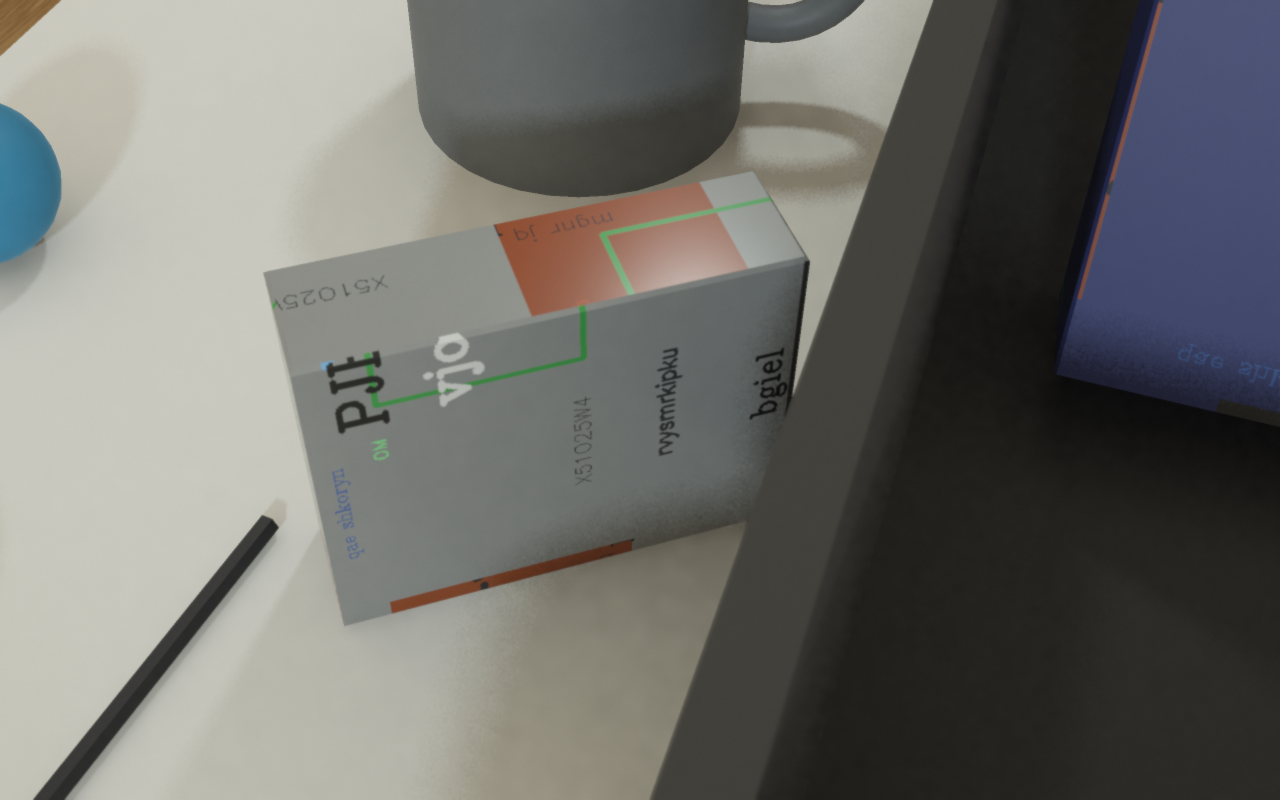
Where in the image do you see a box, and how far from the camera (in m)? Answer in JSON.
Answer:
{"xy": [540, 388], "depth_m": 0.273}

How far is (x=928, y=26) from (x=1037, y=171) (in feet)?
0.566

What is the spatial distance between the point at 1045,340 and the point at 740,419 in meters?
0.098

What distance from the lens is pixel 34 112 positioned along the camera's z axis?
0.416m

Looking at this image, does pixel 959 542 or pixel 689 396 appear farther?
pixel 959 542

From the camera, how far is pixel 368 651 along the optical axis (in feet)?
0.986

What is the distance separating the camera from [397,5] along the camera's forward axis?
0.454 m

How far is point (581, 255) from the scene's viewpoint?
27.1cm

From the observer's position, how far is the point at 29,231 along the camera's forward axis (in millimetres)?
360

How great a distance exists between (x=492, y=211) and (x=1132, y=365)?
0.165m

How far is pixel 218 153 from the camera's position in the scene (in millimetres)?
405

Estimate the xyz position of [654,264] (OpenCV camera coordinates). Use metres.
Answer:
(0.003, -0.024, 0.270)

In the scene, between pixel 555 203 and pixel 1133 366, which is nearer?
pixel 1133 366

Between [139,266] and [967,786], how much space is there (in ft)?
0.754

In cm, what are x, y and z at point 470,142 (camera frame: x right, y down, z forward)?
(-4.3, -6.6, 39.4)

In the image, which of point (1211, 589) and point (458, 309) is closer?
point (458, 309)

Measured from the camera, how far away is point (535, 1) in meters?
0.354

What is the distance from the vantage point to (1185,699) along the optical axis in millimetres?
293
